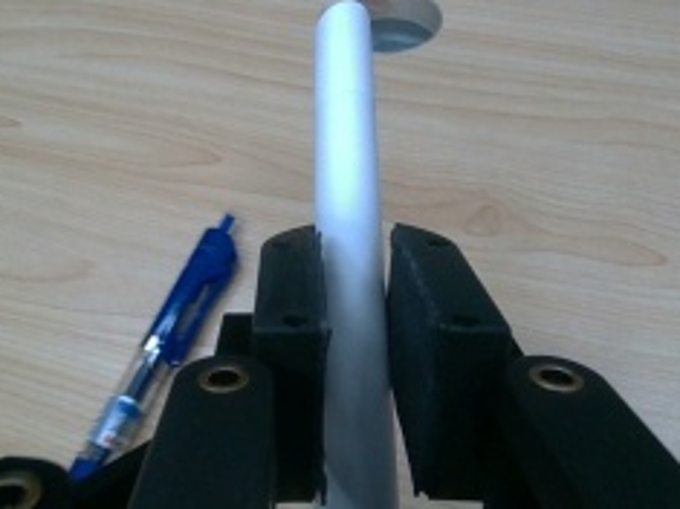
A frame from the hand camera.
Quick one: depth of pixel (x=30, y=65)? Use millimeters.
It's roughly 293 mm from the lens.
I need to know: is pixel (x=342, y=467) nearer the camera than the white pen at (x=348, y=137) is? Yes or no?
yes
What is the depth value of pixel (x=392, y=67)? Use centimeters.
It's roughly 27.5 cm from the lens.
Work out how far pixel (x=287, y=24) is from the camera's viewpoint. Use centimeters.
It's roughly 29.8 cm from the lens.
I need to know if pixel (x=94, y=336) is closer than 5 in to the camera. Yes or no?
no
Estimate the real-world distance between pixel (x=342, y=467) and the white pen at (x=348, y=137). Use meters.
Best guess: 0.061 m.
